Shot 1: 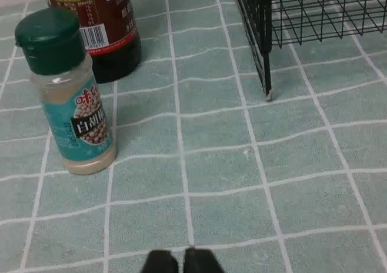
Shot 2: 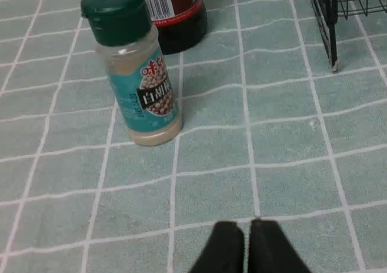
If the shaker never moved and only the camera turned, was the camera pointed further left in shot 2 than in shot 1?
yes
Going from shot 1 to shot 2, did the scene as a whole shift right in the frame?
yes
